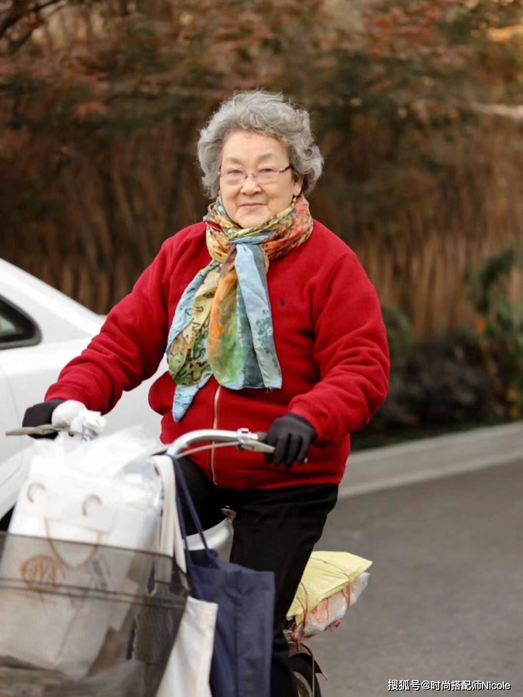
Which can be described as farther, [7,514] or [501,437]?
[501,437]

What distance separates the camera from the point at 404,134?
67.6 feet

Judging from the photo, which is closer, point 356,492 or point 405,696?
point 405,696

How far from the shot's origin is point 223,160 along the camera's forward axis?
239 inches

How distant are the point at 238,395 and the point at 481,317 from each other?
49.4 feet

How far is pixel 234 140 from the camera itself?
5.99 meters

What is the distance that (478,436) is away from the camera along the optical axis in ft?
60.0

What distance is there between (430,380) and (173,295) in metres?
13.8

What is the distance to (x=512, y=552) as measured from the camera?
12.3 m

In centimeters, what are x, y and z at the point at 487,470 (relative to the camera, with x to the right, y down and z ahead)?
(160, 86, 1708)

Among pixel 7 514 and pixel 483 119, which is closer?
pixel 7 514

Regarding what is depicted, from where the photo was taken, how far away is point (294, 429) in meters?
5.20

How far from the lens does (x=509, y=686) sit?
8.68m

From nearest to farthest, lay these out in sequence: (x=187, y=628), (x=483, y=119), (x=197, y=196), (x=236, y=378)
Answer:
(x=187, y=628) < (x=236, y=378) < (x=197, y=196) < (x=483, y=119)

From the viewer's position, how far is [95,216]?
17745 millimetres

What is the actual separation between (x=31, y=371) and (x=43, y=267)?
940 cm

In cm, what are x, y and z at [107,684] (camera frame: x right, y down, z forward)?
(-29, 63, 454)

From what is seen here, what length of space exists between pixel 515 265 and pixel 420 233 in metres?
1.86

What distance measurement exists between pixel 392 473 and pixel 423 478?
0.76 feet

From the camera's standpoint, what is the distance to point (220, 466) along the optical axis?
230 inches

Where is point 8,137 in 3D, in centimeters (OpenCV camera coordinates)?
(-146, -122, 1394)

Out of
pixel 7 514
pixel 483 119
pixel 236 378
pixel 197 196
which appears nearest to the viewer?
pixel 236 378

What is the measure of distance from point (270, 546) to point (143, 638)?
120 cm
